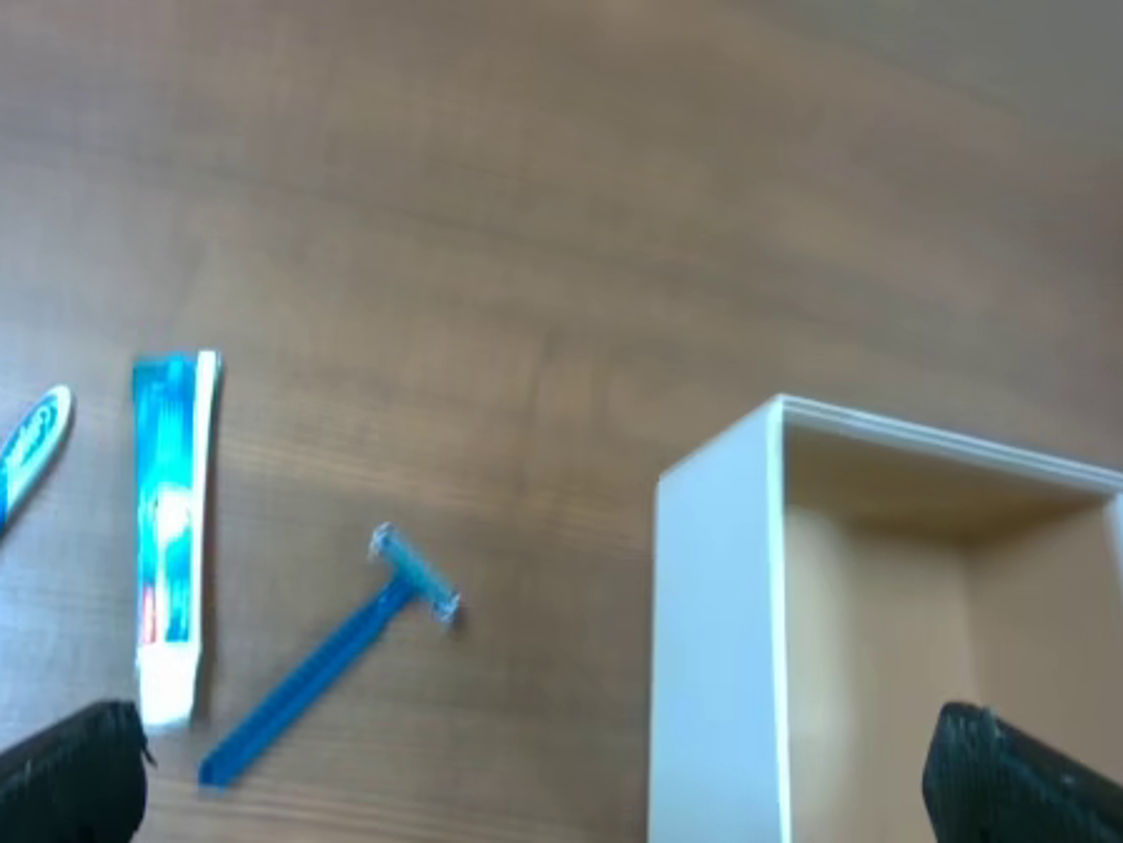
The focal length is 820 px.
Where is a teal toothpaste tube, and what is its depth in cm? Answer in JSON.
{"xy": [174, 380], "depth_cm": 33.0}
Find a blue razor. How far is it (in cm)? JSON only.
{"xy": [419, 585], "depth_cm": 33.4}
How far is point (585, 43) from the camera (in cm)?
48.3
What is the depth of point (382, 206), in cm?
40.0
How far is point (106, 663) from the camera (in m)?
0.295
